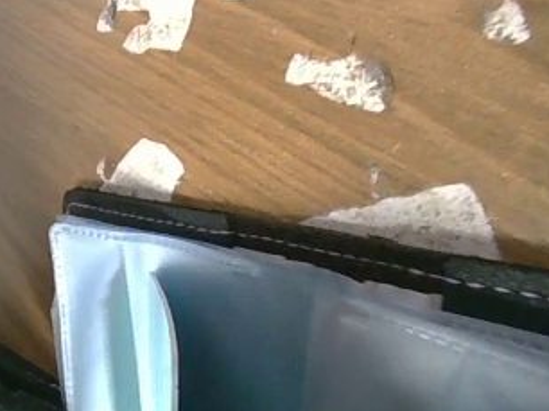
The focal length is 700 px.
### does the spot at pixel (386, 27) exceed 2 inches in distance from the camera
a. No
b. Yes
b. Yes

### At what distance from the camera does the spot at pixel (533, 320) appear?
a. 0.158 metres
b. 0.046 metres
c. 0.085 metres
c. 0.085 metres

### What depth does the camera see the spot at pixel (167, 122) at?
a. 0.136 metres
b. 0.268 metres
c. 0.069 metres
a. 0.136 metres

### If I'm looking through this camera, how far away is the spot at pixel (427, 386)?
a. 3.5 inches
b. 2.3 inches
a. 3.5 inches

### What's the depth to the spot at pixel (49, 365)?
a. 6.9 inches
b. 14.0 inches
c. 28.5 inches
a. 6.9 inches

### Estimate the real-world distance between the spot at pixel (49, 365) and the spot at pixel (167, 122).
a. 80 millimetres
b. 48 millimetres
a. 80 millimetres

